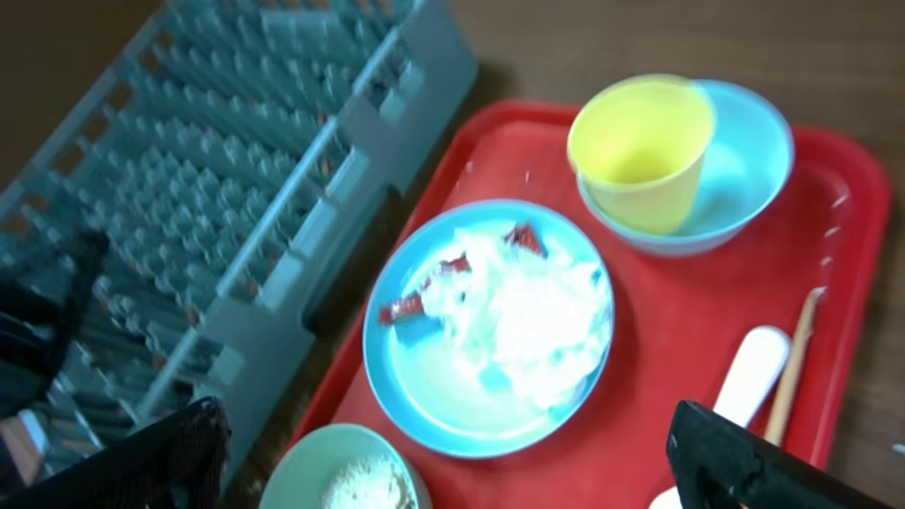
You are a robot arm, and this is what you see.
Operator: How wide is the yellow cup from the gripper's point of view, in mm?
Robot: 74 mm
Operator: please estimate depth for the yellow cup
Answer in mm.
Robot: 278 mm
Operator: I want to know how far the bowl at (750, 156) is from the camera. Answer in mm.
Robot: 292 mm
